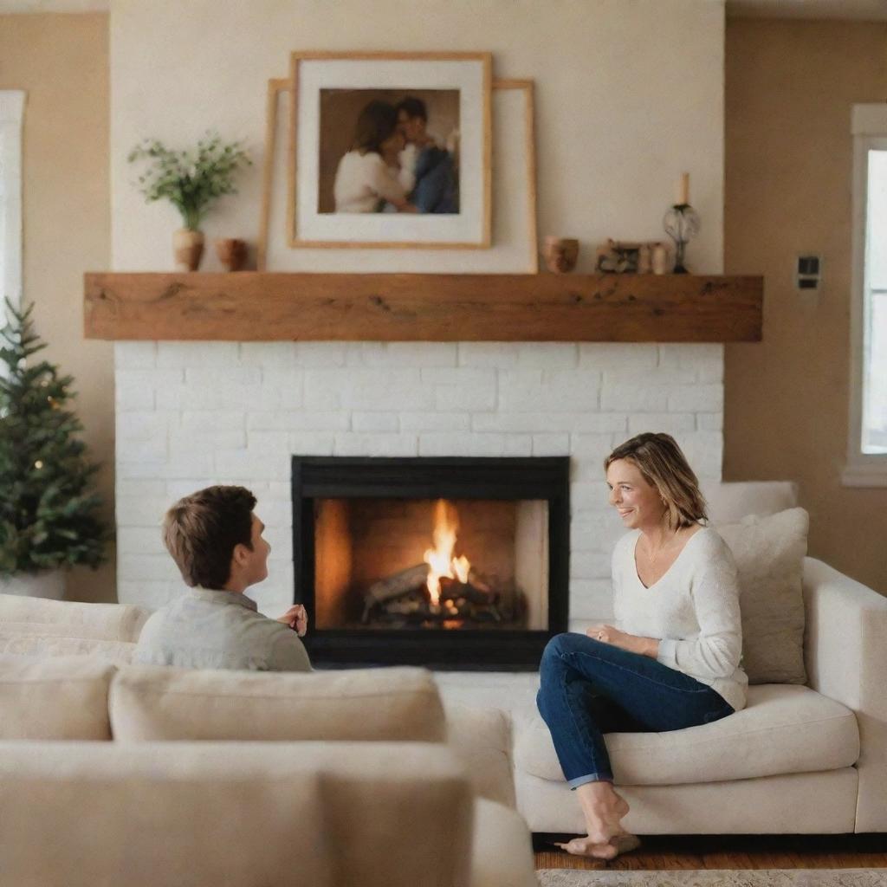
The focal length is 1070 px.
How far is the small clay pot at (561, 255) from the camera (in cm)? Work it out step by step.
Edge pixels: (561, 237), (561, 273)
True span ≈ 13.0 cm
Apparent span = 273 - 237 = 36 px
Depth = focal length × true span / apparent span = 1070 × 13.0 / 36 = 386.4 cm
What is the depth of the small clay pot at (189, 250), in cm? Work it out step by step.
Edge pixels: (188, 229), (188, 272)
True span ≈ 15.7 cm
Apparent span = 272 - 229 = 43 px
Depth = focal length × true span / apparent span = 1070 × 15.7 / 43 = 390.7 cm
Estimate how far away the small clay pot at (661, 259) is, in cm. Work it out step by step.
Edge pixels: (661, 243), (661, 275)
True span ≈ 11.6 cm
Apparent span = 275 - 243 = 32 px
Depth = focal length × true span / apparent span = 1070 × 11.6 / 32 = 387.9 cm
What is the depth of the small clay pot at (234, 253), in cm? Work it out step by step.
Edge pixels: (232, 238), (232, 272)
True span ≈ 12.4 cm
Apparent span = 272 - 238 = 34 px
Depth = focal length × true span / apparent span = 1070 × 12.4 / 34 = 390.2 cm
